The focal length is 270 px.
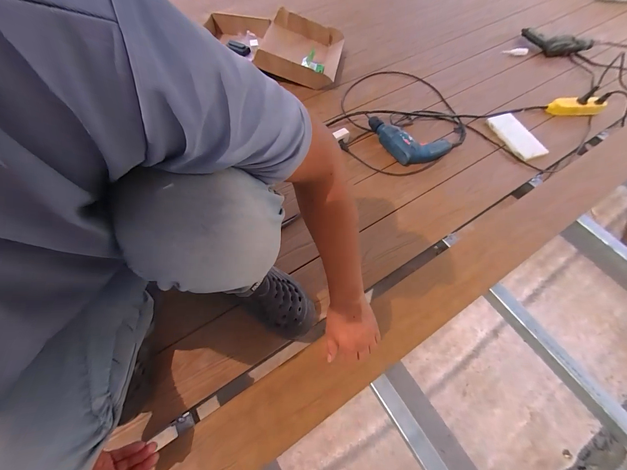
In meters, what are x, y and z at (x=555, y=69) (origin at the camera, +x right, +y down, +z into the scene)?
(1.001, -0.687, 1.105)

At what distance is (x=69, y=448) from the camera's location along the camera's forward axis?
0.22 meters

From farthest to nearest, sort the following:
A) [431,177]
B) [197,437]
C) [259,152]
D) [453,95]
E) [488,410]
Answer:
[453,95] > [431,177] > [488,410] > [197,437] > [259,152]

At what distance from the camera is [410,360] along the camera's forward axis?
2.434ft

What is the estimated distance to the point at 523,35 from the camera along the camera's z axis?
3.893ft

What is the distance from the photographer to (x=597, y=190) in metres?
0.83

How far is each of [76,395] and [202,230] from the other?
207mm

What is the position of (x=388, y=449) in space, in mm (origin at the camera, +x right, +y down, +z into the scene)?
(183, 520, 647)

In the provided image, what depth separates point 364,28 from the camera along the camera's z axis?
4.173 feet

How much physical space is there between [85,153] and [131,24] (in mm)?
69

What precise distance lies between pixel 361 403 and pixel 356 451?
0.10m

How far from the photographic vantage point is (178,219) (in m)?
0.18

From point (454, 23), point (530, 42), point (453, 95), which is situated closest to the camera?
point (453, 95)

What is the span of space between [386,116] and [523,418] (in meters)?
0.96

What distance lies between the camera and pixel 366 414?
0.68 meters

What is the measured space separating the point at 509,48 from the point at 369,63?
0.64 m

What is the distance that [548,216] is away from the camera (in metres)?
0.80

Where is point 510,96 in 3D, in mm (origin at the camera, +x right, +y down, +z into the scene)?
(750, -528, 1017)

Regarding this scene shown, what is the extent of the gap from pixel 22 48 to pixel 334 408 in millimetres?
646

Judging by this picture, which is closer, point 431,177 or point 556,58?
point 431,177

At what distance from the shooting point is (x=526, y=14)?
4.222ft

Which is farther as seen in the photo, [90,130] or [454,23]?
[454,23]

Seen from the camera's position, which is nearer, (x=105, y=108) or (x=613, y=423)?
(x=105, y=108)
